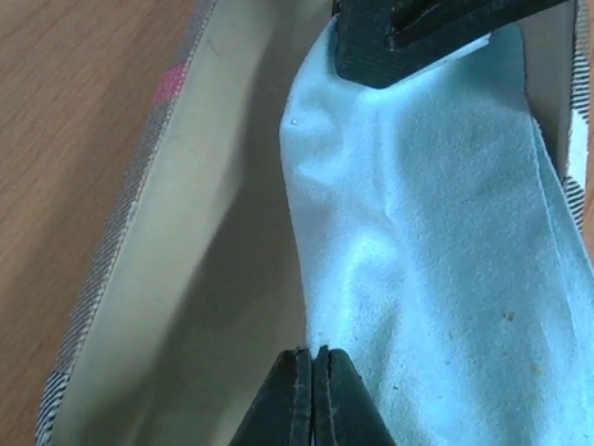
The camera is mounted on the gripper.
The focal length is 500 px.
**Is the spot at pixel (x=538, y=100) or the brown striped case near (x=105, y=276) the nearer one? Return JSON.**
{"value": "brown striped case near (x=105, y=276)"}

**Is the light blue cloth near (x=449, y=262) or the spot at pixel (x=67, y=171) the nearer one? Return JSON.**
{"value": "light blue cloth near (x=449, y=262)"}

**Is the spot at pixel (x=74, y=323) or the spot at pixel (x=259, y=41) the nearer one? Return JSON.**
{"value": "spot at pixel (x=74, y=323)"}

**Is the spot at pixel (x=99, y=168) or the spot at pixel (x=547, y=64) the nearer one? Return JSON.**
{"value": "spot at pixel (x=547, y=64)"}

**Say the depth of the spot at pixel (x=100, y=219). (Unit: m) Return JSON.**
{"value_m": 0.151}

**Find the distance between the light blue cloth near (x=449, y=262) and the spot at pixel (x=100, y=219). (Unit: m) Return JSON.**
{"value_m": 0.101}

**Distance from the spot at pixel (x=538, y=100) to the brown striped case near (x=105, y=276)? (Unit: m) Return JSON.**
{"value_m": 0.107}

